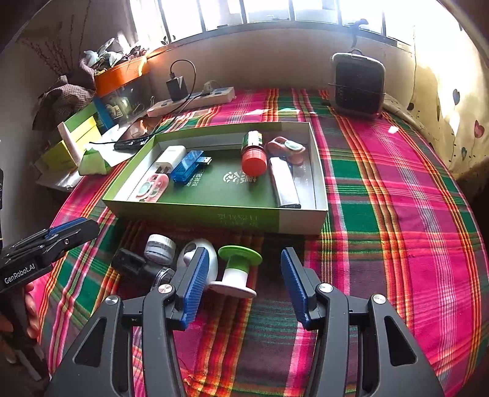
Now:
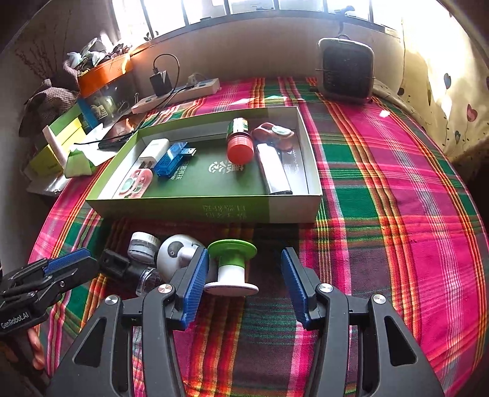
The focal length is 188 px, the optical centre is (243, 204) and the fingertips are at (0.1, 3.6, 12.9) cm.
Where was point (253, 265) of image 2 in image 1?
[260, 272]
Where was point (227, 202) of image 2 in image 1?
[240, 211]
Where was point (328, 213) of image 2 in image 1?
[332, 226]
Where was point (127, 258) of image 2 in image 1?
[143, 258]
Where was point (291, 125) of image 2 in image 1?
[302, 140]
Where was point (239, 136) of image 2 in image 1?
[254, 149]
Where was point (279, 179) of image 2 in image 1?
[289, 192]
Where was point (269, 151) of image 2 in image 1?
[281, 164]
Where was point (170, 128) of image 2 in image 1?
[187, 136]
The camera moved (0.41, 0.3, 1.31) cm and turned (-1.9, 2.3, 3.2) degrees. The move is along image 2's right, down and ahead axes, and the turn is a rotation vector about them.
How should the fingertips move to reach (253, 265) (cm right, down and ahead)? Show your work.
In image 1: (260, 272)
Lens distortion: small
With the camera's turn undone = (260, 272) rotated by (1.9, -2.3, -3.2) degrees = (256, 264)
Disparity in x = 256 - 253 = 3 px, too small to triangulate
Estimated depth: about 13.3 cm
Right of the camera: about 0.7 cm
Down from the camera: about 4.5 cm
Offset = (right, down, depth) - fingertips = (0.7, 4.5, 13.3) - (0.1, 3.6, 12.9) = (0.6, 0.9, 0.4) cm
Would closing now pinch that exact spot? yes
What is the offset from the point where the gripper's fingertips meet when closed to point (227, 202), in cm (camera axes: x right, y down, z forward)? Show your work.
In image 1: (240, 211)
Lens distortion: small
With the camera's turn undone = (240, 211) rotated by (1.9, -2.3, -3.2) degrees = (233, 205)
Disparity in x = 233 - 227 = 6 px, too small to triangulate
Estimated depth: about 13.4 cm
Right of the camera = (x - centre x) * depth / focal length = (227 - 243) * 13.4 / 188 = -1.1 cm
Down from the camera = (y - centre y) * depth / focal length = (202 - 204) * 13.4 / 188 = -0.1 cm
Offset = (right, down, depth) - fingertips = (-1.1, -0.1, 13.4) - (0.1, 3.6, 12.9) = (-1.2, -3.7, 0.5) cm
Would closing now pinch that exact spot? no
